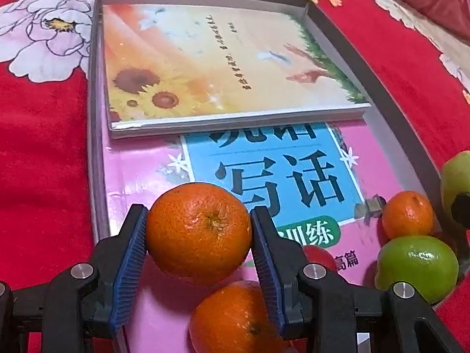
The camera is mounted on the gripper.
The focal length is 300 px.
Picture a shutter sliding down over the image from the top. Which gets covered first: the large orange mandarin at column 198, row 229 or the yellow sunflower book at column 184, row 68?
Answer: the yellow sunflower book
Would a student be correct in claiming the camera is closer to the large orange mandarin at column 198, row 229 than to the yellow sunflower book at column 184, row 68?
Answer: yes
